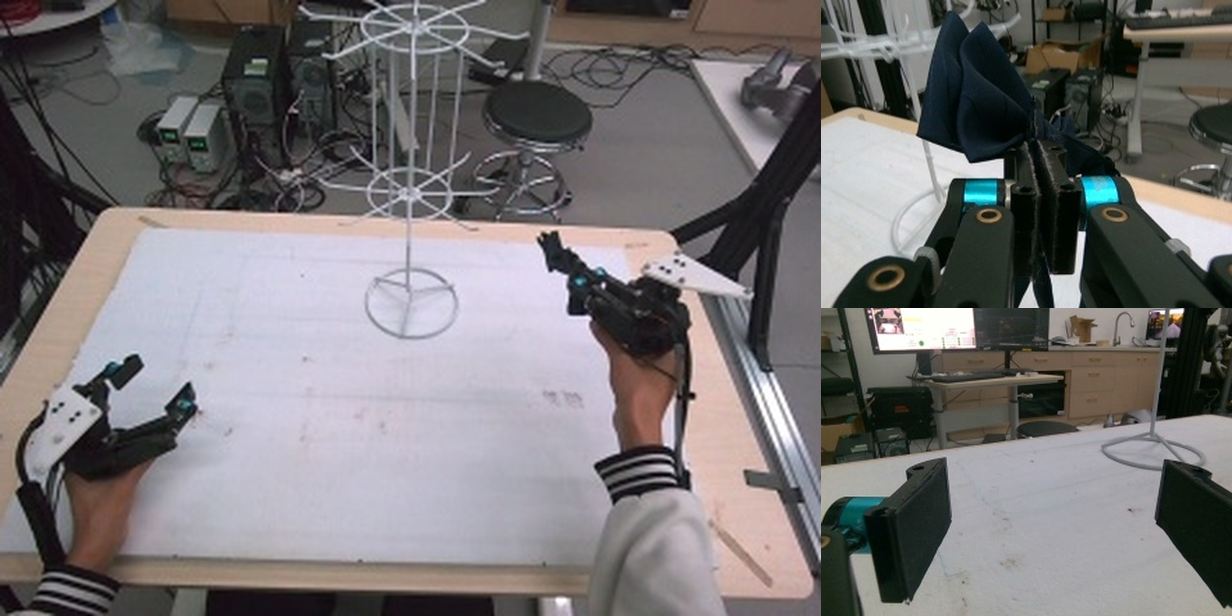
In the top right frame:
How distant is point x=987, y=172 from point x=1092, y=265? Report lengths in mm. No need to be exact. Just the number.
Answer: 370
Camera-to-point x=962, y=98 range? Report lengths in mm. No need to be exact. Just the number.
Answer: 133
From the camera, how far is point x=1198, y=39? Report lengths in mm. No need to be exact. Just the number.
Answer: 1185
how far away is point x=1064, y=140 from the camera in this shot
Report lengths in mm. No need to be exact. Just the number.
Answer: 139
Point x=987, y=172 closer than 220 mm to the lens?
Answer: no
Is point x=969, y=116 at less than 77 mm from the camera?
Answer: no
depth check: point x=1092, y=265 vs point x=1218, y=150, which is farther
Answer: point x=1218, y=150
